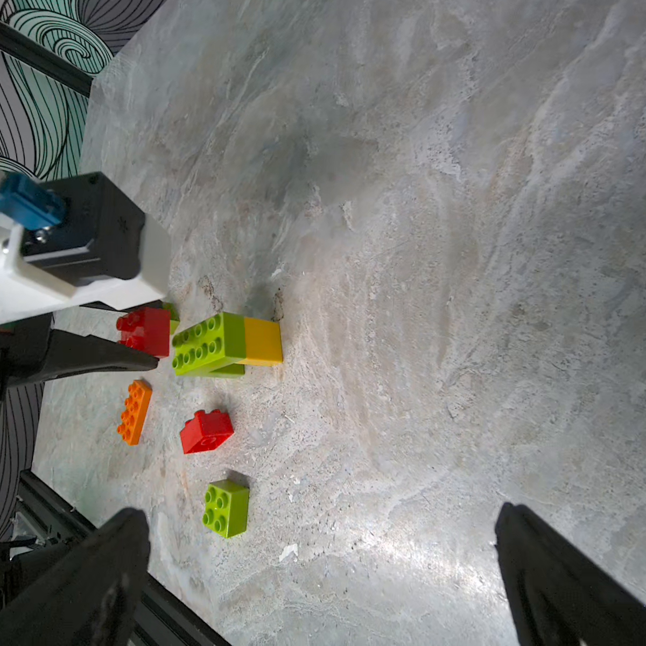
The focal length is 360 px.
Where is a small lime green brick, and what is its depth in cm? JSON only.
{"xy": [224, 519], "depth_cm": 28.7}
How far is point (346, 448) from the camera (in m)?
0.24
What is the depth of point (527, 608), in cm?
8.6
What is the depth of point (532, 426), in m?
0.18
